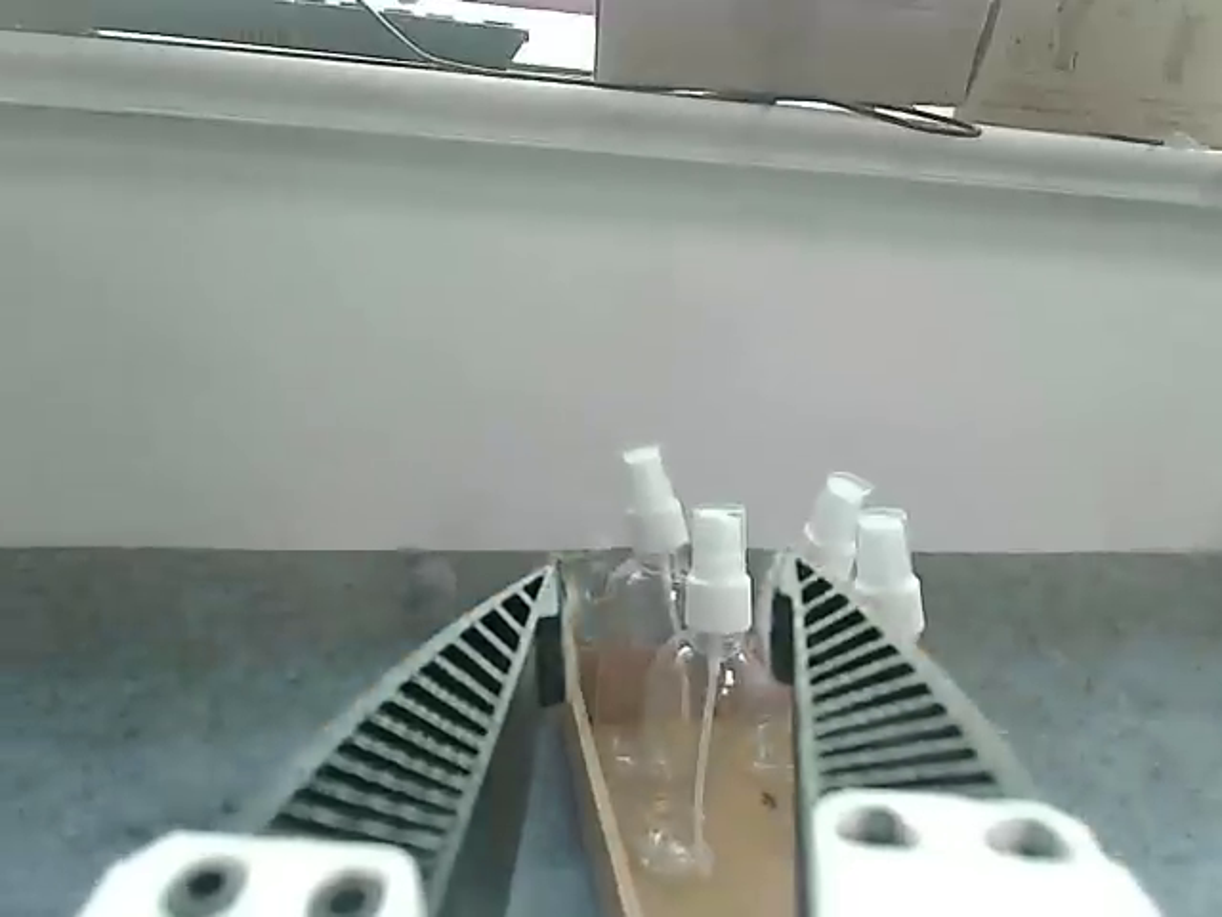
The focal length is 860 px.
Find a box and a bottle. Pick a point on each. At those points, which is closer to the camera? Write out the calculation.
Box: pixel (888, 52), depth ≈ 38.6 cm
Bottle: pixel (690, 711), depth ≈ 30.3 cm
Depths: 30.3 < 38.6
Closer to the camera: bottle
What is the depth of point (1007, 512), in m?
0.58
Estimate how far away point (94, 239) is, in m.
0.43
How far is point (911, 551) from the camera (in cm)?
57.9
